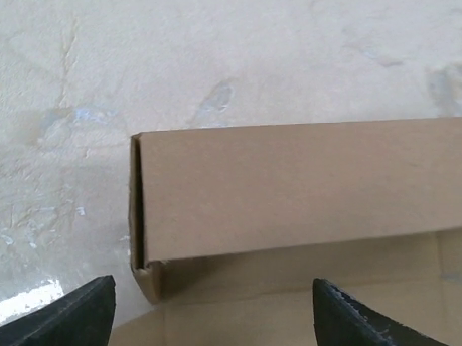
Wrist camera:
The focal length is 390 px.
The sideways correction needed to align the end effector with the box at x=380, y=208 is 6.0 centimetres to the right.
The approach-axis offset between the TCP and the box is 1.5 centimetres.
